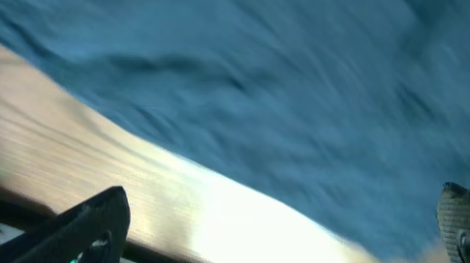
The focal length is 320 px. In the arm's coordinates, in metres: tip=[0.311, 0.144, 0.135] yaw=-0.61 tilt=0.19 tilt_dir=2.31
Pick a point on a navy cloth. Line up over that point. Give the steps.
Navy cloth: at (348, 59)
Spot straight below the gripper: (319, 69)
Error right in the picture ~ 0.020 m
Error up in the picture ~ 0.009 m
Picture right, in the arm's axes = (cos(yaw), sin(yaw)) = (cos(-0.61), sin(-0.61)) = (0.820, -0.573)
Picture up, in the arm's axes = (-sin(yaw), cos(yaw)) = (0.573, 0.820)
Move = error right * picture right + error up * picture up = 0.020 * (0.820, -0.573) + 0.009 * (0.573, 0.820) = (0.022, -0.004) m
Target = tip + move = (0.311, 0.144) + (0.022, -0.004) = (0.333, 0.140) m
Length of the move = sqrt(0.022**2 + (-0.004)**2) = 0.022 m
Already lined up (within 0.02 m)? 0.022 >= 0.02, so no
